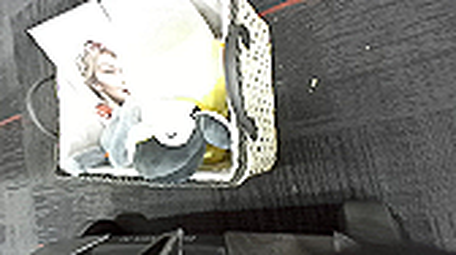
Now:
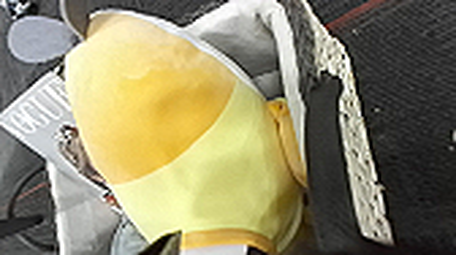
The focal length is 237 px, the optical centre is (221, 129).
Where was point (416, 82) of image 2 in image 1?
[300, 52]
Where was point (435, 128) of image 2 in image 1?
[305, 78]
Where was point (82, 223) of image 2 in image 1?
[78, 123]
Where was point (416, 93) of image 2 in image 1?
[300, 58]
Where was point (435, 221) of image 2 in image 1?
[298, 129]
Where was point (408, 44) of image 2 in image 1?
[300, 31]
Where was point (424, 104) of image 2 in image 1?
[302, 65]
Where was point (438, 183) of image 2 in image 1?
[302, 108]
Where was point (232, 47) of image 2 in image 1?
[201, 9]
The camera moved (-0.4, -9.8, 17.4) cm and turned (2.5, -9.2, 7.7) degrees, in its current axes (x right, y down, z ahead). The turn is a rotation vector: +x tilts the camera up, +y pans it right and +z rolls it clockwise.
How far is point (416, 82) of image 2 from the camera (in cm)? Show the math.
Match in image 1: (300, 52)
Lens distortion: small
Without the rotation = (300, 52) rotated by (-2.5, 9.2, -7.7) degrees = (332, 46)
Parallax in x = 332 − 416 = -84 px
Pixels from centre = 332 − 221 = 111 px
Depth = (focal length × move right − pixels from centre × move ahead) / parallax = (237 × (-0.4) − 111 × 17.4) / (-84) = (-94.8 − 1931.4) / (-84) = -2026.2 / (-84) = 24.1 cm
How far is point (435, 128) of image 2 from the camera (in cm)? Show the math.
Match in image 1: (305, 78)
Lens distortion: small
Without the rotation = (305, 78) rotated by (-2.5, 9.2, -7.7) degrees = (342, 71)
Parallax in x = 342 − 435 = -93 px
Pixels from centre = 342 − 221 = 121 px
Depth = (focal length × move right − pixels from centre × move ahead) / parallax = (237 × (-0.4) − 121 × 17.4) / (-93) = (-94.8 − 2105.4) / (-93) = -2200.2 / (-93) = 23.7 cm
